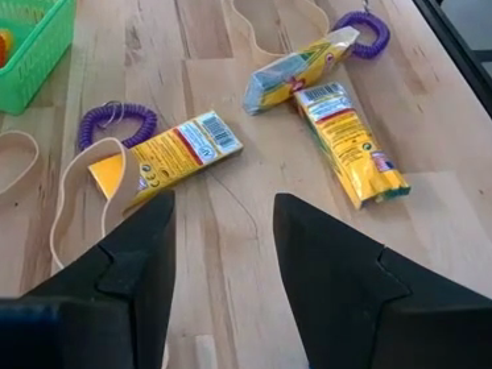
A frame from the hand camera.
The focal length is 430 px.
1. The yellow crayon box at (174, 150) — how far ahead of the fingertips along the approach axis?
16.3 centimeters from the fingertips.
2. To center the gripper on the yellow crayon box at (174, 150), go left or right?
Left, judging by the image.
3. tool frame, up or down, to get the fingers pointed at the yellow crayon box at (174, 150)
Go down.
